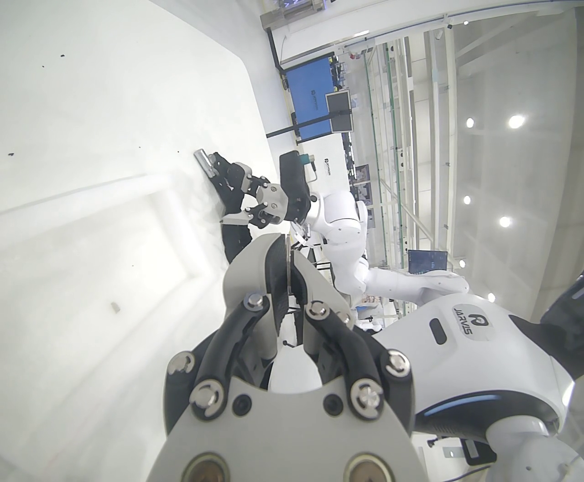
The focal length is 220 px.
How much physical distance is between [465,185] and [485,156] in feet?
2.318

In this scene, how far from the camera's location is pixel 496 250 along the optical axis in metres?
4.026

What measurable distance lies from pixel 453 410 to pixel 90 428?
51.4cm

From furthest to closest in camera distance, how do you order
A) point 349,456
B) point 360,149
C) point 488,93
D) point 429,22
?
1. point 360,149
2. point 488,93
3. point 429,22
4. point 349,456

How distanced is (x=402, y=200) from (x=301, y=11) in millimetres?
4328

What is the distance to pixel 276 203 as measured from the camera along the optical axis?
0.398 metres

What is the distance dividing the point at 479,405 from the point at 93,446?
0.526 m

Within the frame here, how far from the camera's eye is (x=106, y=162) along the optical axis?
0.234 meters

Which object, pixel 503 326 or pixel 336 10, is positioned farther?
pixel 336 10

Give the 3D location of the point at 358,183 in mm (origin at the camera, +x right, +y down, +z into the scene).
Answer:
(1786, -1617, 5374)

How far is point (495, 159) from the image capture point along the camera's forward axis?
3.564m

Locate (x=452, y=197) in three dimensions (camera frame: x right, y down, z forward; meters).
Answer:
(3.581, -1.107, 4.569)

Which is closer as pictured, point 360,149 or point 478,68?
point 478,68

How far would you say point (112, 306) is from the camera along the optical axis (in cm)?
20.6

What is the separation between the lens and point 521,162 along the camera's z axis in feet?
10.309

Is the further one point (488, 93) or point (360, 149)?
point (360, 149)

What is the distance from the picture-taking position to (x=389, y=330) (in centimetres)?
53.9

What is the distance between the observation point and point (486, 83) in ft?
10.735

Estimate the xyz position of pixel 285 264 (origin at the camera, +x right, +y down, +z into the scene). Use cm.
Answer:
(0.0, 0.9, 12.3)

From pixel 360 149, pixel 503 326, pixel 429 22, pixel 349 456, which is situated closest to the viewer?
pixel 349 456

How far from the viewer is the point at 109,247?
0.212m

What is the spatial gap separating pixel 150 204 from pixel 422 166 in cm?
592.8
